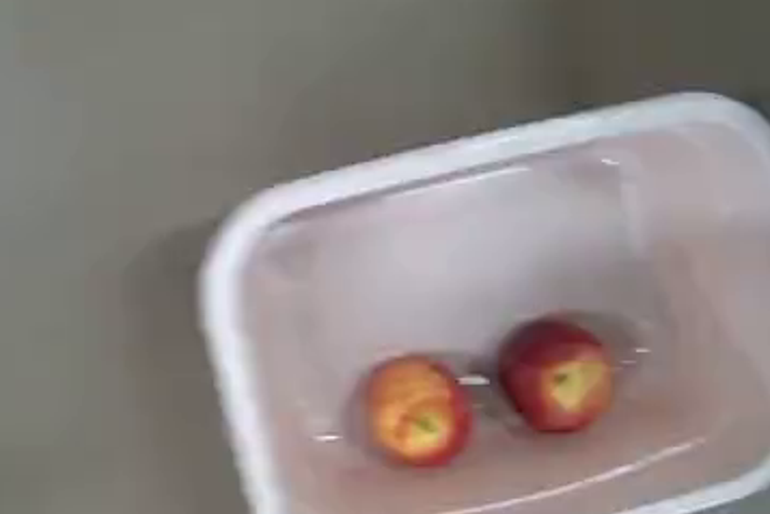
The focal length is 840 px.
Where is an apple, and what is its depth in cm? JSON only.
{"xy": [557, 370], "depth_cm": 53.4}
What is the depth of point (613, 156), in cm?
58.5
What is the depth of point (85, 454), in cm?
59.6
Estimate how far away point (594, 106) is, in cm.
58.1
